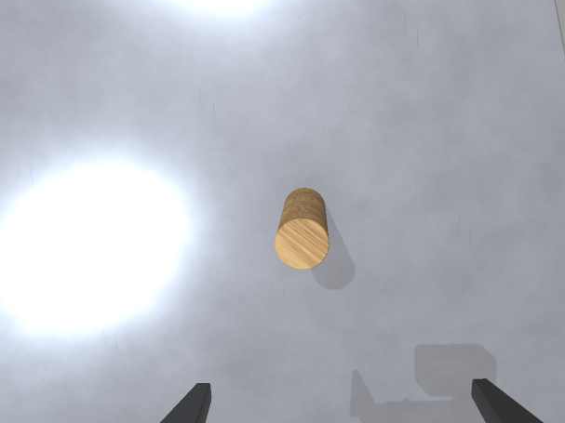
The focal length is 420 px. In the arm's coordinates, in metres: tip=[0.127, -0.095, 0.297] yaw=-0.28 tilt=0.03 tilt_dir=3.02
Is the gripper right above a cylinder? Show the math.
Cylinder: at (302, 231)
Going straight down, the gripper lands at: (322, 196)
Error right in the image: about -0.014 m
Error up in the image: about 0.000 m
Image right, in the arm's axes = (cos(yaw), sin(yaw)) = (cos(-0.28), sin(-0.28)) = (0.961, -0.276)
Image up, in the arm's axes = (-sin(yaw), cos(yaw)) = (0.276, 0.961)
Move = error right * image right + error up * image up = -0.014 * (0.961, -0.276) + 0.000 * (0.276, 0.961) = (-0.013, 0.004) m
New position = tip + move = (0.127, -0.095) + (-0.013, 0.004) = (0.114, -0.091) m
Length of the move = sqrt((-0.013)^2 + 0.004^2) = 0.014 m
Lined up (within 0.02 m)? 0.014 < 0.02, so yes
